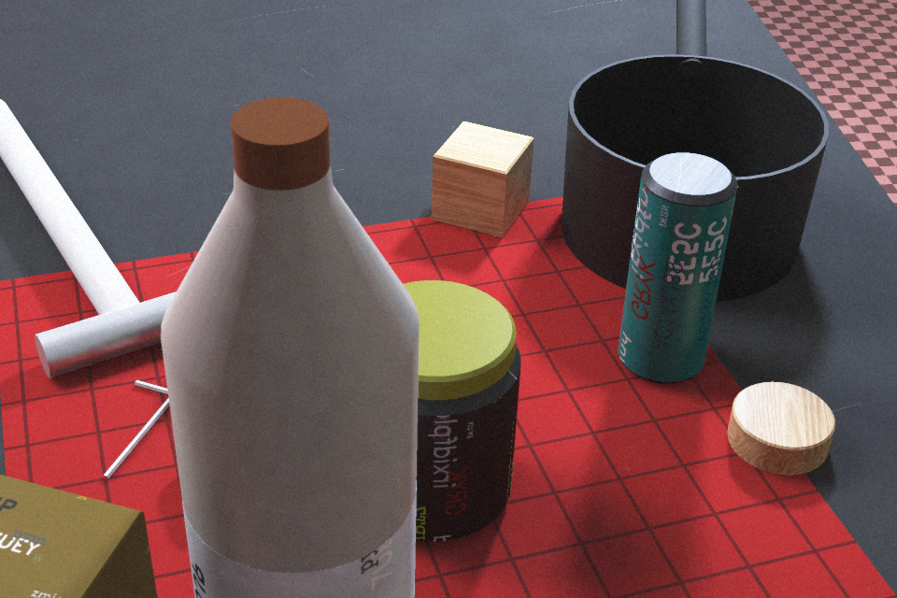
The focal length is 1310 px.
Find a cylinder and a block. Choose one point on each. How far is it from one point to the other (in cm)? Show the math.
Cylinder: at (780, 428), depth ~ 72.8 cm
Block: at (481, 178), depth ~ 88.7 cm
Difference across the image ~ 22.3 cm
Depth difference = 88.7 - 72.8 = 15.9 cm
Total distance = sqrt(difference across the image**2 + depth difference**2) = sqrt(22.3**2 + 15.9**2) = 27.4 cm
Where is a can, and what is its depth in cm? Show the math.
Pixel: (676, 265)
Edges: (660, 382), (693, 153)
Apparent span = sqrt((693 - 660)**2 + (382 - 153)**2) = 231 px
True span ~ 13.8 cm
Distance = focal length * true span / apparent span = 1310 * 13.8 / 231 = 78.3 cm
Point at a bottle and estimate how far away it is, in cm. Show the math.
Pixel: (293, 382)
Edges: (162, 347), (418, 347)
Apparent span = 418 - 162 = 256 px
True span ~ 8.5 cm
Distance = focal length * true span / apparent span = 1310 * 8.5 / 256 = 43.5 cm
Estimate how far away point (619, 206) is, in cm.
83.4
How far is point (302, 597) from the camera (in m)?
0.469
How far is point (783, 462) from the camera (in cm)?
72.3
